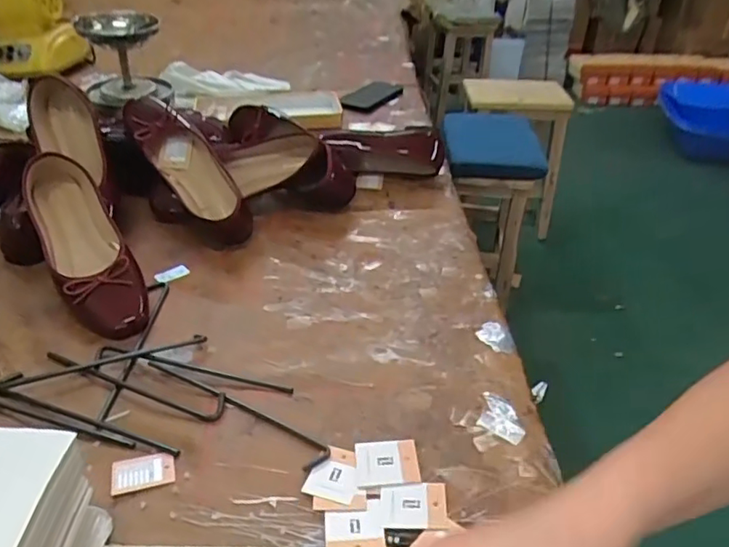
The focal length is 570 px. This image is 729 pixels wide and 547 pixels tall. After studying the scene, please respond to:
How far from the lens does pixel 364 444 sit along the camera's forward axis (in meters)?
0.50

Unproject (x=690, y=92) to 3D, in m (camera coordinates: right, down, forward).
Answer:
(0.942, -0.522, 1.663)

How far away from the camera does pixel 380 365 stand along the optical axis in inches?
23.41

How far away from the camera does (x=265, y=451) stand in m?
0.49

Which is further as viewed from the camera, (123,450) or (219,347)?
(219,347)

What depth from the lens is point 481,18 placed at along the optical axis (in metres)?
2.04

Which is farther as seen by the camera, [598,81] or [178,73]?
[598,81]

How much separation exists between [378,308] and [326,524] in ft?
0.95

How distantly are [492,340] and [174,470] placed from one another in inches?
13.70

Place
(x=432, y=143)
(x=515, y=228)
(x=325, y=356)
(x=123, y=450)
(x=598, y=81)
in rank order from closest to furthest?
(x=123, y=450)
(x=325, y=356)
(x=432, y=143)
(x=515, y=228)
(x=598, y=81)

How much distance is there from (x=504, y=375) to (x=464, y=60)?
2.10 meters

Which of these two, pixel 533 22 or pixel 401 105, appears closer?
pixel 401 105

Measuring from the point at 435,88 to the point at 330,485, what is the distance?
7.014 ft

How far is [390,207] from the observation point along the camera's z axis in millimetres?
876

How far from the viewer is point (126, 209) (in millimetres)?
838

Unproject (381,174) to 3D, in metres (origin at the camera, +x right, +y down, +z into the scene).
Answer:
(0.027, -0.158, 0.924)

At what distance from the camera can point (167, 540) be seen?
424mm

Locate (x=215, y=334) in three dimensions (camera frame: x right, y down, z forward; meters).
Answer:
(-0.164, 0.067, 0.634)

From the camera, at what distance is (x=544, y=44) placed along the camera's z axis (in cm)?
242.7

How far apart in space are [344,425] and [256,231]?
352mm

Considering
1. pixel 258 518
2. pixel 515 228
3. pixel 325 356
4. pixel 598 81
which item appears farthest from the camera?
pixel 598 81

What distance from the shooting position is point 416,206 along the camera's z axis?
866 mm

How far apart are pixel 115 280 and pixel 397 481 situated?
37.9cm
